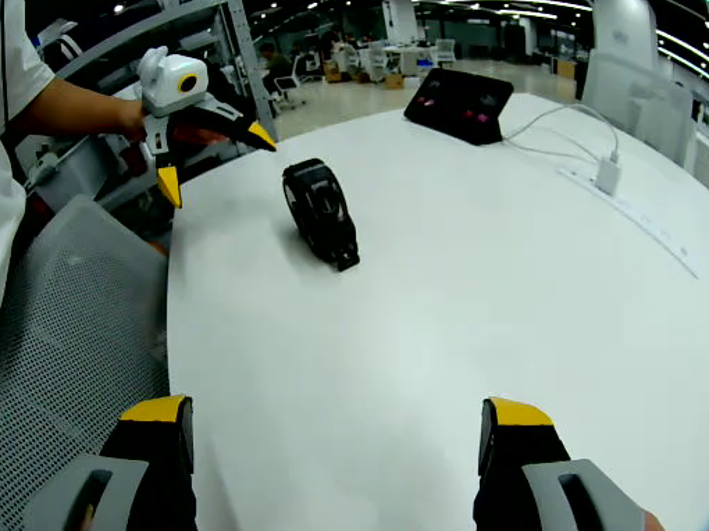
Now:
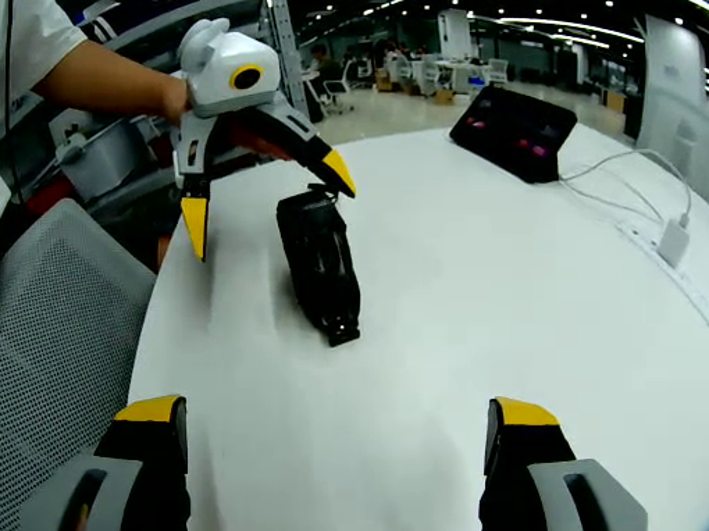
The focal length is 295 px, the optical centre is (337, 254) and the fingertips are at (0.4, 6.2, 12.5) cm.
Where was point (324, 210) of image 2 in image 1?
[323, 169]
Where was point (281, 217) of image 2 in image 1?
[287, 181]
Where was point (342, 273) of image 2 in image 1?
[341, 214]
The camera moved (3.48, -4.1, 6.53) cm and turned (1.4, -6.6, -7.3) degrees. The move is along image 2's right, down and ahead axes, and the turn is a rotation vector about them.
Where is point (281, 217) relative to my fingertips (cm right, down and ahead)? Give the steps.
In image 1: (287, 181)
Lens distortion: small
Without the rotation = (287, 181) rotated by (-1.4, 6.6, 7.3) degrees = (331, 186)
Parallax in x = 331 - 281 = 50 px
Pixels from centre = 331 - 337 = -6 px
Depth = (focal length × move right - pixels from centre × move ahead) / parallax = (295 × 3.48 - (-6) × 6.53) / 50 = (1026.6 - (-39.18)) / 50 = 1065.78 / 50 = 21.3 cm
Right of the camera = (x - centre x) × depth / focal length = (281 - 337) × 21.3 / 295 = -4.0 cm
Down from the camera = (y - centre y) × depth / focal length = (217 - 254) × 21.3 / 295 = -2.7 cm
Offset = (right, down, depth) - fingertips = (-4.0, -2.7, 21.3) - (0.4, 6.2, 12.5) = (-4.4, -8.9, 8.8) cm
If I closed now, would that point be between the fingertips? no
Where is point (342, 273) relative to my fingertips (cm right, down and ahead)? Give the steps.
In image 1: (341, 214)
Lens distortion: small
Without the rotation = (341, 214) rotated by (-1.4, 6.6, 7.3) degrees = (380, 224)
Parallax in y = 224 - 273 = -49 px
Pixels from centre = 224 - 254 = -30 px
Depth = (focal length × move down - pixels from centre × move ahead) / parallax = (295 × (-4.1) - (-30) × 6.53) / (-49) = (-1209.5 - (-195.9)) / (-49) = -1013.6 / (-49) = 20.7 cm
Right of the camera = (x - centre x) × depth / focal length = (342 - 337) × 20.7 / 295 = 0.4 cm
Down from the camera = (y - centre y) × depth / focal length = (273 - 254) × 20.7 / 295 = 1.3 cm
Offset = (right, down, depth) - fingertips = (0.4, 1.3, 20.7) - (0.4, 6.2, 12.5) = (0.0, -4.9, 8.2) cm
If I closed now, would that point be between the fingertips? no
